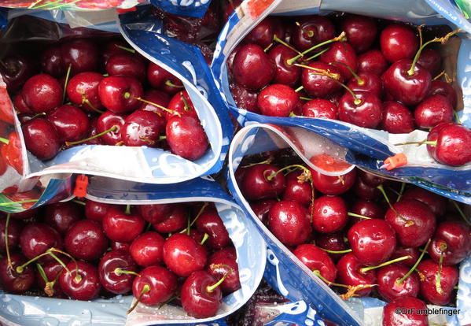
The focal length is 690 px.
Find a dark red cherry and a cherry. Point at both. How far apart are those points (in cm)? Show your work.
Dark red cherry: pixel (289, 223), depth ≈ 36.1 cm
Cherry: pixel (411, 222), depth ≈ 35.6 cm
Difference in the image plane ≈ 6.3 cm
Depth difference = 36.1 - 35.6 = 0.5 cm
Distance = √(difference in the image plane² + depth difference²) = √(6.3² + 0.5²) = 6.3 cm
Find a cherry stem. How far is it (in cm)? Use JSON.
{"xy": [318, 46], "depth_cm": 36.9}
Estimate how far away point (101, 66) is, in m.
0.40
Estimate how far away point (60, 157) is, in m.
0.36
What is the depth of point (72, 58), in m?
0.39
